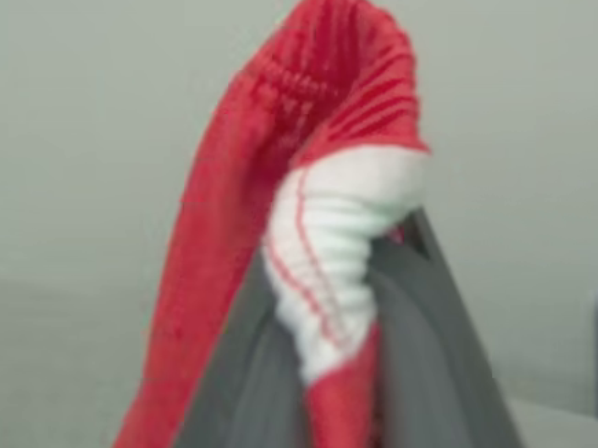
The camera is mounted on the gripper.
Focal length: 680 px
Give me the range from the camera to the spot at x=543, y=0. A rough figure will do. ~0.47 m
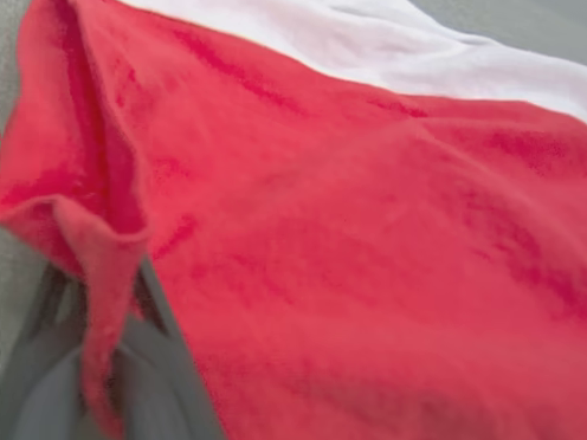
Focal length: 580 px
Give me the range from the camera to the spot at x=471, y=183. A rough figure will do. ~0.17 m
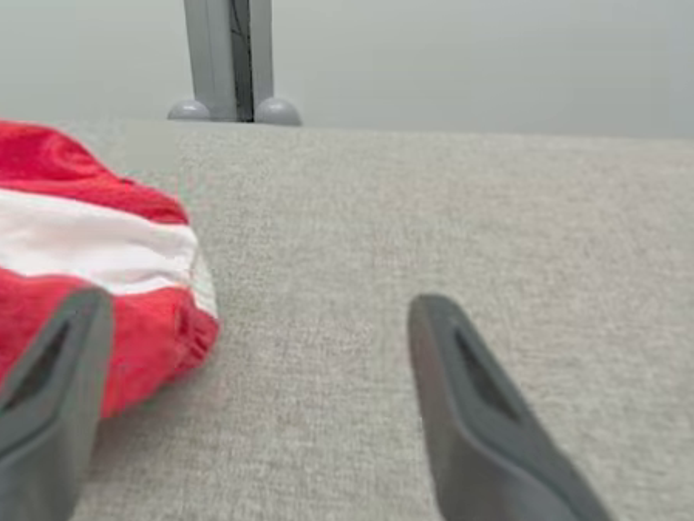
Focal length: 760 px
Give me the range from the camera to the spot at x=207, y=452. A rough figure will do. ~0.18 m
